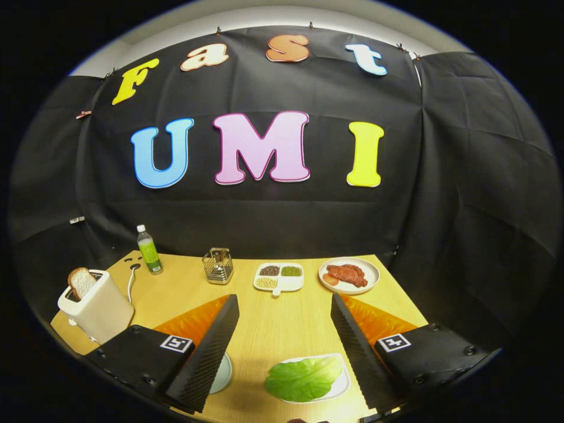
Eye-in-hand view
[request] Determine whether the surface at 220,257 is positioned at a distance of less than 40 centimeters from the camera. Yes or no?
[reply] No
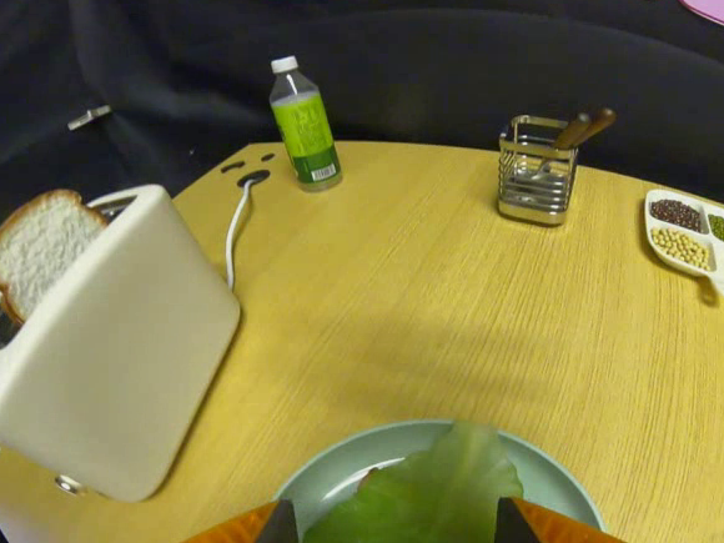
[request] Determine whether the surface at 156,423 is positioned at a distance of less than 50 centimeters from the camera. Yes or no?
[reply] Yes
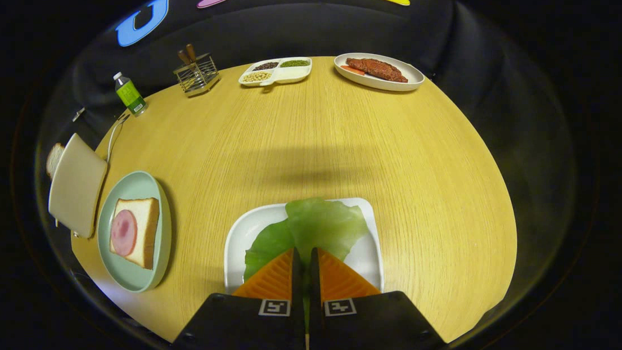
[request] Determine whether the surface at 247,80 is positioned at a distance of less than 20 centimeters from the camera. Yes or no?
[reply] No
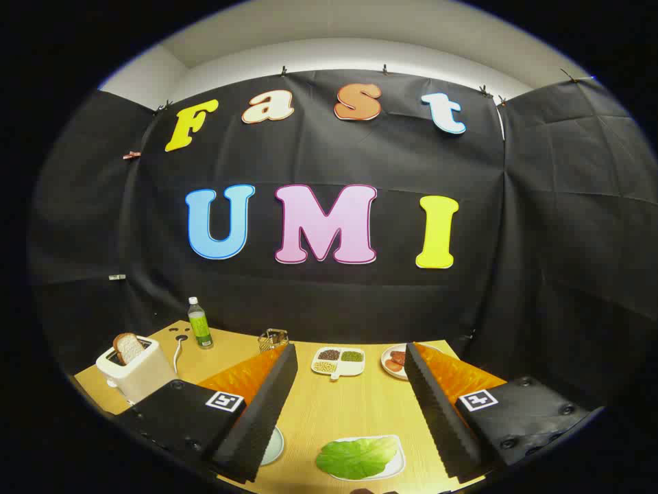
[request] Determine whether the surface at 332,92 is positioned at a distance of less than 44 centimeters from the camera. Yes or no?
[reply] No
